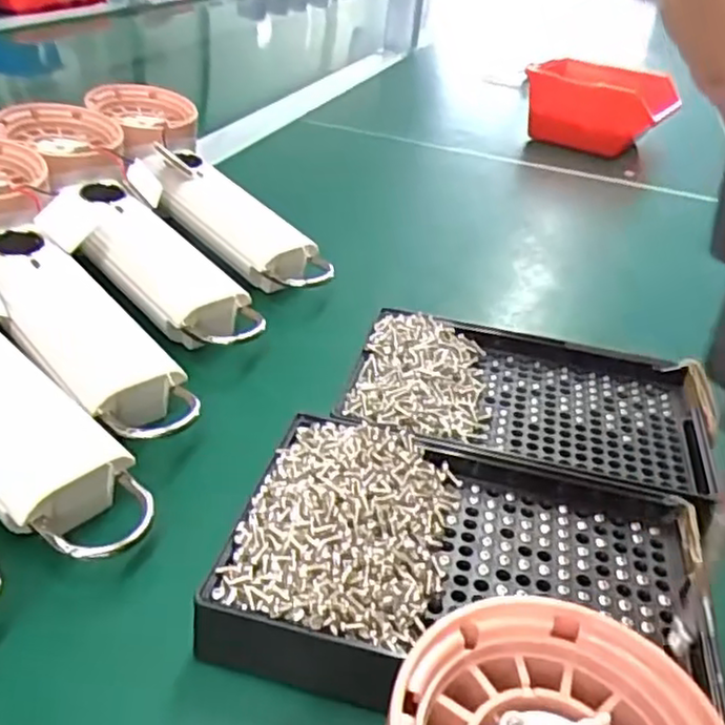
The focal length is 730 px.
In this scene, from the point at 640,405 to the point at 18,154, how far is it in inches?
11.84

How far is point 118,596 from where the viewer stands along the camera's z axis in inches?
8.64

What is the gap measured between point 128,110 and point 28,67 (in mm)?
701

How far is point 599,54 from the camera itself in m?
2.65

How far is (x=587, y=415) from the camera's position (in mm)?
290

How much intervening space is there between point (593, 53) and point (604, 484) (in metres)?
2.71

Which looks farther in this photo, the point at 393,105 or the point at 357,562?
the point at 393,105

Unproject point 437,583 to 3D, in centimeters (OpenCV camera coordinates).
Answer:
(2.2, 6.4, 21.1)

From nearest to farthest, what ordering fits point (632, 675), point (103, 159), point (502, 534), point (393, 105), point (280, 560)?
1. point (632, 675)
2. point (280, 560)
3. point (502, 534)
4. point (103, 159)
5. point (393, 105)

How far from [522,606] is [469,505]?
0.285 feet

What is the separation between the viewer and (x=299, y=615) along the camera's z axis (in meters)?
0.19

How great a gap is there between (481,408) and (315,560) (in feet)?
0.37

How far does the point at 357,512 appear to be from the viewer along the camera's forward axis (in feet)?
0.71

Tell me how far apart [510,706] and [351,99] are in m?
0.71

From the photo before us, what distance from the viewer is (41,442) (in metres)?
0.23

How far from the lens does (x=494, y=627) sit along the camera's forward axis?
0.500 ft

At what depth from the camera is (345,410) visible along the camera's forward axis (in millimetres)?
264

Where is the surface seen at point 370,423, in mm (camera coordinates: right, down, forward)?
(3, 21, 255)

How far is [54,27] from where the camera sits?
98.0 centimetres

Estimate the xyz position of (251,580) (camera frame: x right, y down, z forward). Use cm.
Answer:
(-3.0, 5.8, 19.5)

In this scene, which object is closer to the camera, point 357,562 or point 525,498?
point 357,562

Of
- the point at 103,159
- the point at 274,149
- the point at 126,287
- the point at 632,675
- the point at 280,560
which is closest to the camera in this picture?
the point at 632,675

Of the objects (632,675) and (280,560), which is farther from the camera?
(280,560)
